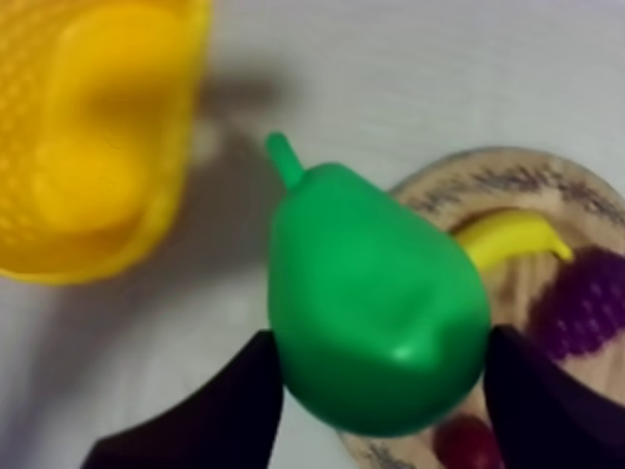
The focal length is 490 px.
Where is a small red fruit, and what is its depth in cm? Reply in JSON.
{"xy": [464, 437], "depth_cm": 35.9}
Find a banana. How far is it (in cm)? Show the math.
Position in the image: (512, 233)
Opposite edges: (509, 209), (515, 256)
Span in the image = √((515 - 509)² + (256 - 209)²) = 47 px
Real span ≈ 3.7 cm
Depth = focal length × real span / span in the image = 490 × 3.7 / 47 = 38.6 cm
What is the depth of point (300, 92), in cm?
36.7
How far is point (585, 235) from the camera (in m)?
0.398
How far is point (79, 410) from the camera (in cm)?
33.8
